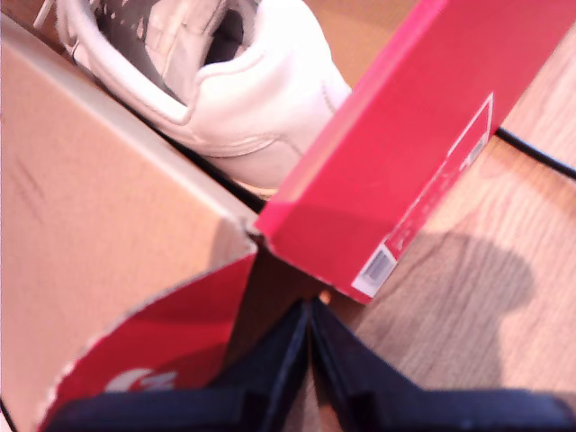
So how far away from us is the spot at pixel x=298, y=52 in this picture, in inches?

5.3 inches

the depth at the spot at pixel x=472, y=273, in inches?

7.0 inches

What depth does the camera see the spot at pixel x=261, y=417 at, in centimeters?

6.7 centimeters

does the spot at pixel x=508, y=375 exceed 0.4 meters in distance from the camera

no

